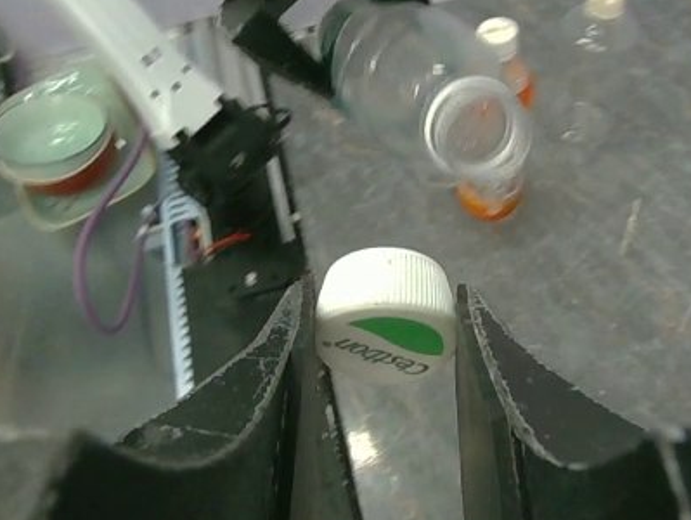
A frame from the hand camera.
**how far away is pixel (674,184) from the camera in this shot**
65.4 cm.

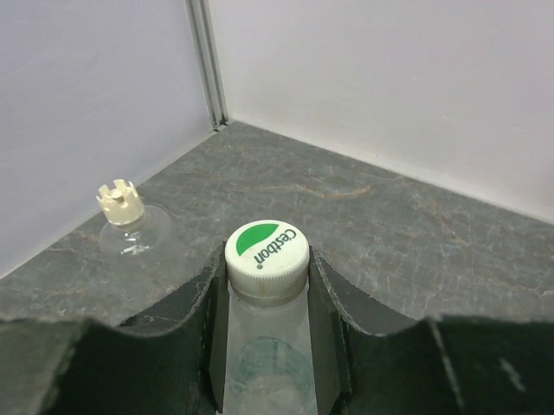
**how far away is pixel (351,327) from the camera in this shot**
6.6 cm.

